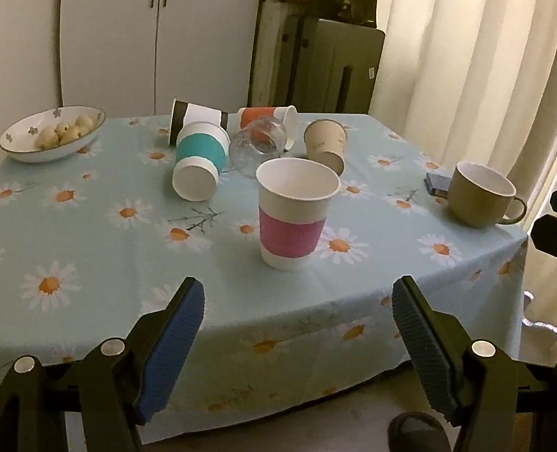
Input: How far from the camera would you say the point at column 194, row 143 is?
a: 39 cm
b: 8 cm
c: 18 cm
Output: a
Input: Report the depth value at the point at column 128, row 146.
a: 50 cm
b: 215 cm
c: 103 cm
Output: a
Input: Quick check: how far is the point at column 379, row 106 from the point at column 135, row 49?
a: 119 cm
b: 69 cm
c: 40 cm
Output: a
Input: From where this photo was taken, how far away is the point at column 551, row 93?
a: 271 cm
b: 61 cm
c: 128 cm
d: 574 cm
Output: b
Input: Give me the depth of the point at column 522, row 27.
a: 39 cm
b: 65 cm
c: 106 cm
d: 24 cm
Output: b
Input: camera to the point at column 379, row 408 longer than camera to the point at column 379, row 106?
a: Yes
b: No
Output: b
